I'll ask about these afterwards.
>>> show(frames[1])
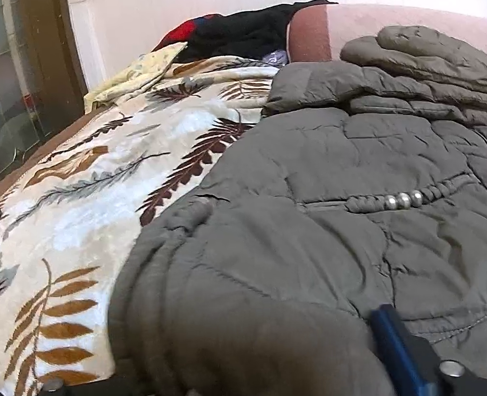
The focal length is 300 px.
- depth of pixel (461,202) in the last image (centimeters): 14.5
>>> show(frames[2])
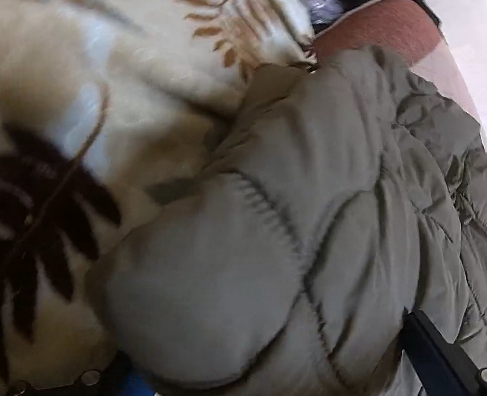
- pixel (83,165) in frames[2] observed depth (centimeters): 11.6
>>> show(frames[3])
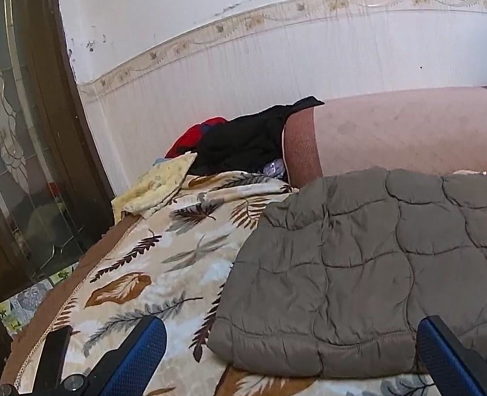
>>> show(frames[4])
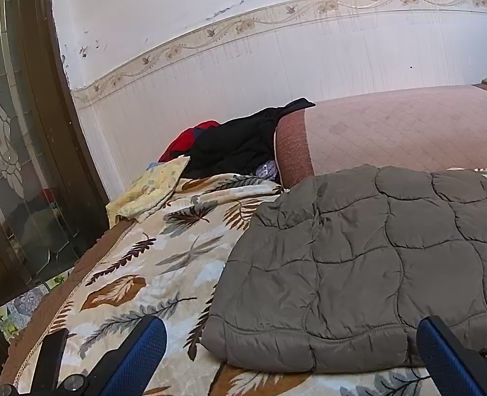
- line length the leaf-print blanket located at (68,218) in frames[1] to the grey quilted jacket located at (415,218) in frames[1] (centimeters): 31.3
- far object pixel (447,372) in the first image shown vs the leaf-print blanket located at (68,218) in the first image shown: leaf-print blanket located at (68,218) in the first image shown
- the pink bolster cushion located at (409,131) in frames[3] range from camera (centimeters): 69.1
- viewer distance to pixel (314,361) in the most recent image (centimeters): 26.1
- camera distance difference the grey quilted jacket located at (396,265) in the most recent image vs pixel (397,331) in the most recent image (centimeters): 5.0
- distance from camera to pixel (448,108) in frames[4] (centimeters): 67.4
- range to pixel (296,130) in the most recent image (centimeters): 83.7
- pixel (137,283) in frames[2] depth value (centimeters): 6.6
